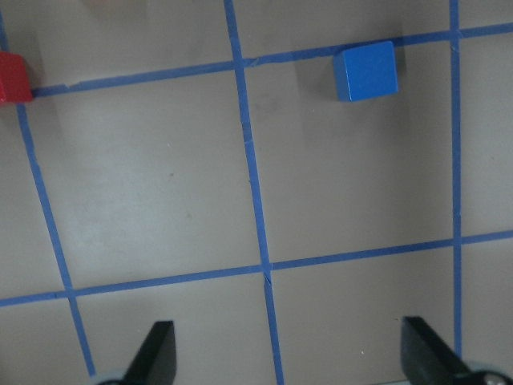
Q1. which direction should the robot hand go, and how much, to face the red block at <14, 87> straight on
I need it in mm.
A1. left 262 millimeters and up 145 millimeters

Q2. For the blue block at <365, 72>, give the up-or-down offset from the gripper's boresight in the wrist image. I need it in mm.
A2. up 156 millimeters

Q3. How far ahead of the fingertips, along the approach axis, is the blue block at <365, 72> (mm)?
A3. 217 millimeters

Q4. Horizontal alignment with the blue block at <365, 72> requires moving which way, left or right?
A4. right

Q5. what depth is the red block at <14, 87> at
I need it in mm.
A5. 377 millimeters

